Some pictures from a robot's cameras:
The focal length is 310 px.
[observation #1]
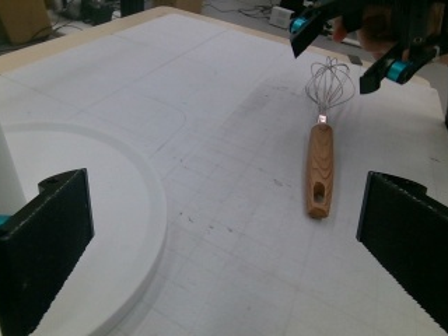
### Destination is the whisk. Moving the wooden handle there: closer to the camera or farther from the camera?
farther

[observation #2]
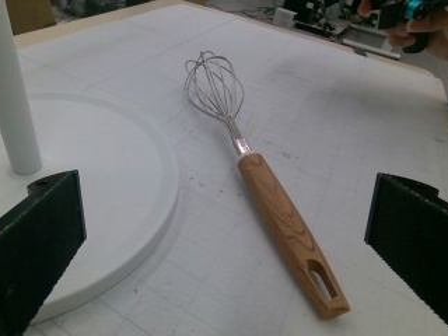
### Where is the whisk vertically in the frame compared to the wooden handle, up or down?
up

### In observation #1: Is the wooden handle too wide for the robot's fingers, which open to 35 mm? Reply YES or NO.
NO

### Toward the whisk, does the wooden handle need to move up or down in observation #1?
up

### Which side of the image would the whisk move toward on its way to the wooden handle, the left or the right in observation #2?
right

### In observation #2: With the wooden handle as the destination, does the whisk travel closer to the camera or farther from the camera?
closer

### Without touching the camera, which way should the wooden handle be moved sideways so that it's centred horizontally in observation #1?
left

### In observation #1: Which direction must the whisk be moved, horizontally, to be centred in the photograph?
left

